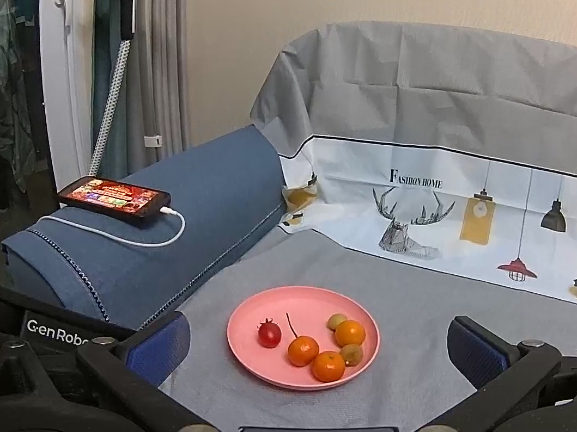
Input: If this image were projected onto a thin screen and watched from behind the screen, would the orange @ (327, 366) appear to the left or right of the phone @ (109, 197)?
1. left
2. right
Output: 1.
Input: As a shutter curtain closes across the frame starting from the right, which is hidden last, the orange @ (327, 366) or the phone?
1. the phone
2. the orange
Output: 1.
